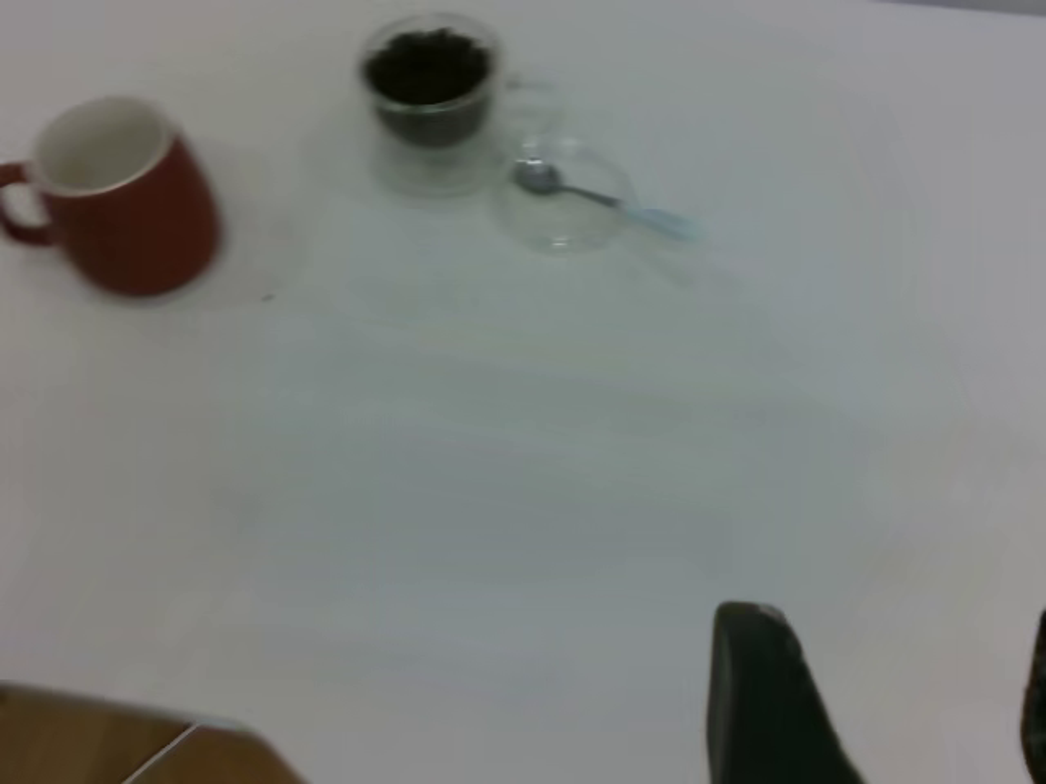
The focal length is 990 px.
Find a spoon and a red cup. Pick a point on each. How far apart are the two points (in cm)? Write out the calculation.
Spoon: at (535, 175), depth ≈ 62.7 cm
Red cup: at (115, 172), depth ≈ 55.4 cm
Gap in the image plane ≈ 23.4 cm
Depth gap = 62.7 − 55.4 = 7.3 cm
Distance = √(gap in the image plane² + depth gap²) = √(23.4² + 7.3²) = 24.5 cm
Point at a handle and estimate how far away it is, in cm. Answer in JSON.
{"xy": [41, 236], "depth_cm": 60.1}
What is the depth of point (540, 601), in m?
0.485
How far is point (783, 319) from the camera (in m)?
0.566
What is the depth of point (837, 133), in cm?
63.9
